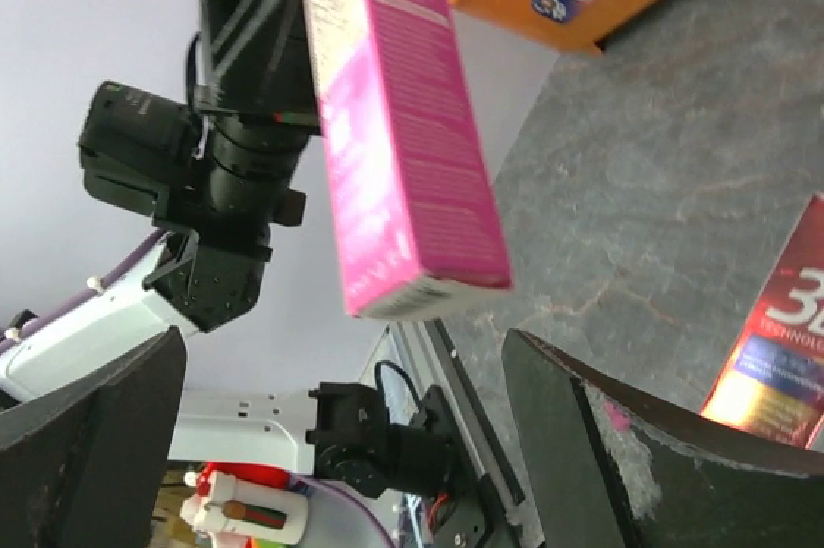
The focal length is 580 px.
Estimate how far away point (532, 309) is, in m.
0.53
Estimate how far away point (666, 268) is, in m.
0.40
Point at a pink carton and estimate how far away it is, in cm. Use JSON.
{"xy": [418, 224], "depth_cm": 13.5}
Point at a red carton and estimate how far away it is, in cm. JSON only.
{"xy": [767, 393], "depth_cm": 26.4}
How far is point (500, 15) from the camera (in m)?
0.52
